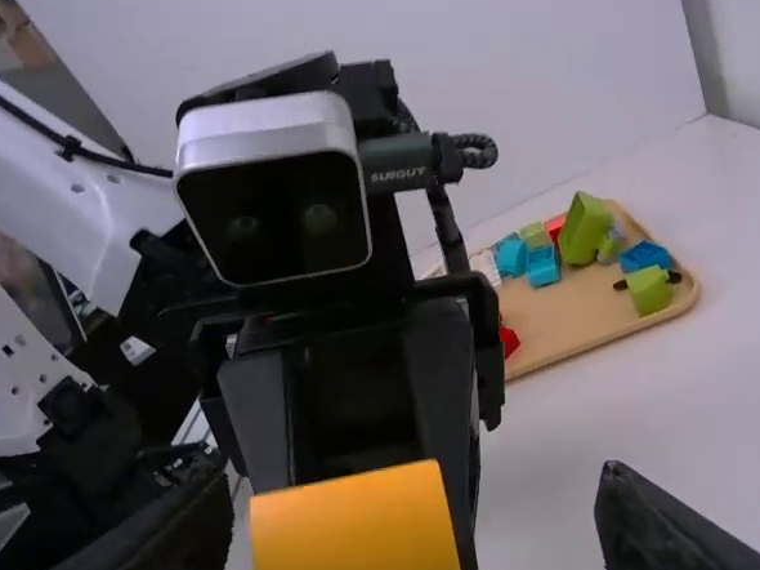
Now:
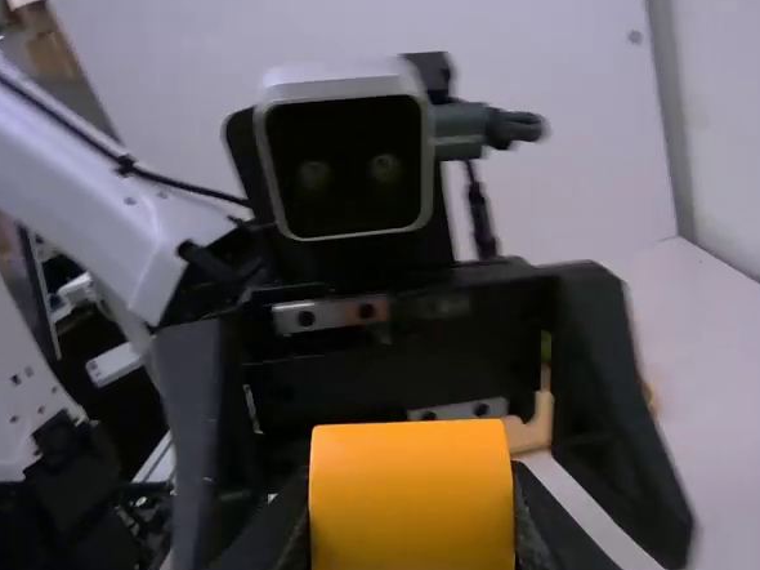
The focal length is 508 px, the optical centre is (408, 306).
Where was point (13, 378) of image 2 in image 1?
[5, 349]
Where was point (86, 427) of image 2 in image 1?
[96, 392]
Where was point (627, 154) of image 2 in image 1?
[639, 27]
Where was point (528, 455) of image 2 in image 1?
[562, 363]
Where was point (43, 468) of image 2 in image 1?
[60, 437]
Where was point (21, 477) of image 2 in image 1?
[36, 448]
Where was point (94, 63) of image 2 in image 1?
[51, 26]
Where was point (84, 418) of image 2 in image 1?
[92, 383]
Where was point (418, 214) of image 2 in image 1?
moved
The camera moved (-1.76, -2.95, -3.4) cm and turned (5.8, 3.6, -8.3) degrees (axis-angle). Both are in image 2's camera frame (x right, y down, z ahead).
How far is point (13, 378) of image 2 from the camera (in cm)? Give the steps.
Same point in image 1: (5, 349)
Lens distortion: small
Corrected for the turn = (5, 349) rotated by (-5.8, -3.6, 8.3) degrees = (-59, 340)
Disparity in x = -59 - 13 = -72 px
Pixels from centre = -59 - 408 = -467 px
Depth = (focal length · move right - pixels from centre · move ahead) / disparity = (508 · (-1.76) - (-467) · (-3.4)) / (-72) = (-894.08 - 1587.8) / (-72) = -2481.88 / (-72) = 34.5 cm
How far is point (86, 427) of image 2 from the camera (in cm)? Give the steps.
Same point in image 1: (96, 392)
Lens distortion: small
Corrected for the turn = (96, 392) rotated by (-5.8, -3.6, 8.3) degrees = (30, 399)
Disparity in x = 30 - 86 = -56 px
Pixels from centre = 30 - 408 = -378 px
Depth = (focal length · move right - pixels from centre · move ahead) / disparity = (508 · (-1.76) - (-378) · (-3.4)) / (-56) = (-894.08 - 1285.2) / (-56) = -2179.28 / (-56) = 38.9 cm
